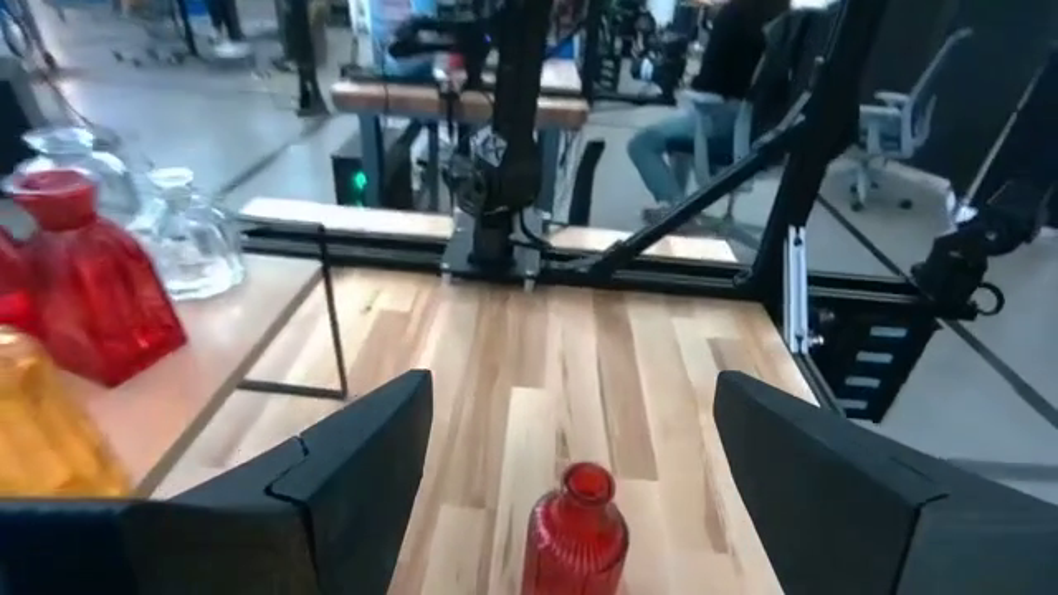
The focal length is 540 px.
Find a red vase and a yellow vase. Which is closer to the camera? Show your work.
Red vase: pixel (579, 529), depth ≈ 29.1 cm
Yellow vase: pixel (57, 460), depth ≈ 19.9 cm
Compare the depths: 19.9 < 29.1
Closer to the camera: yellow vase
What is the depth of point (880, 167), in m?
3.51
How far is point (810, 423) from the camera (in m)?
0.08
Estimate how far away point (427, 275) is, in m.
0.71
